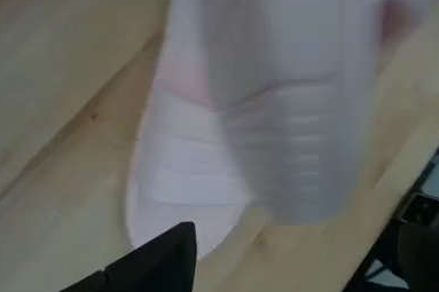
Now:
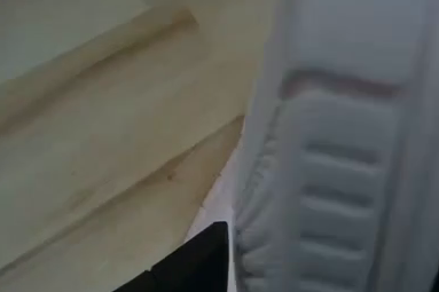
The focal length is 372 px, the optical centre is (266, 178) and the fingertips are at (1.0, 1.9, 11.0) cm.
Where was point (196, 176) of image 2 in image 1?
[121, 111]
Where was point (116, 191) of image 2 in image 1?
[41, 143]
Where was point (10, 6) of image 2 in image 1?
out of view
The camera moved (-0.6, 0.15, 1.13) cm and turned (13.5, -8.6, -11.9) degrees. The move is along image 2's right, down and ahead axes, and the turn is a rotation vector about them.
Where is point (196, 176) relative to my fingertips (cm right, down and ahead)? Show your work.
Same point in image 1: (121, 111)
Lens distortion: small
Without the rotation = (121, 111) rotated by (-13.5, 8.6, 11.9) degrees = (191, 179)
Parallax in x = 191 - 196 = -5 px, too small to triangulate
Depth by eye ≈ 26.7 cm
Right of the camera = (x - centre x) × depth / focal length = (196 - 266) × 26.7 / 372 = -5.0 cm
Down from the camera = (y - centre y) × depth / focal length = (176 - 178) × 26.7 / 372 = -0.1 cm
Offset = (right, down, depth) - fingertips = (-5.0, -0.1, 26.7) - (1.0, 1.9, 11.0) = (-6.0, -2.0, 15.7) cm
Between the fingers? no
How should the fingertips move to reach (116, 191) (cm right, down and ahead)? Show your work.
Same point in image 1: (41, 143)
Lens distortion: small
Without the rotation = (41, 143) rotated by (-13.5, 8.6, 11.9) degrees = (115, 193)
Parallax in y = 193 - 191 = 2 px, too small to triangulate
Depth by eye ≈ 24.6 cm
Right of the camera = (x - centre x) × depth / focal length = (116 - 266) × 24.6 / 372 = -9.9 cm
Down from the camera = (y - centre y) × depth / focal length = (191 - 178) × 24.6 / 372 = 0.9 cm
Offset = (right, down, depth) - fingertips = (-9.9, 0.9, 24.6) - (1.0, 1.9, 11.0) = (-10.9, -1.0, 13.6) cm
Between the fingers? no
